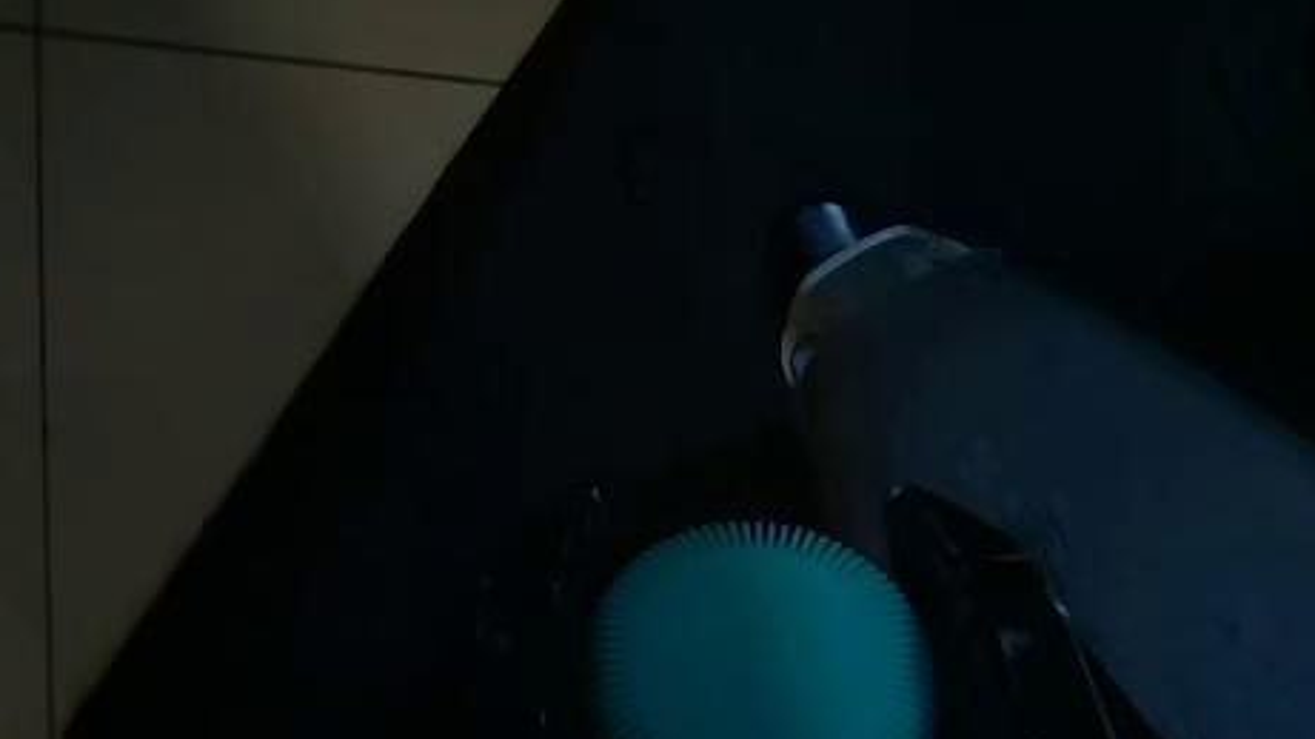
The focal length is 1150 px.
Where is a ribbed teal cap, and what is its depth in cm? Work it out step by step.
Position in the image: (763, 680)
Opposite edges: (597, 720), (928, 720)
Size in the image = 928 - 597 = 331 px
Physical size ≈ 2.5 cm
Distance = focal length × physical size / size in the image = 1150 × 2.5 / 331 = 8.7 cm
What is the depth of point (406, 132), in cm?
61.0
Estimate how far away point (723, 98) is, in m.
0.59
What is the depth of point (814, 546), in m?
0.09
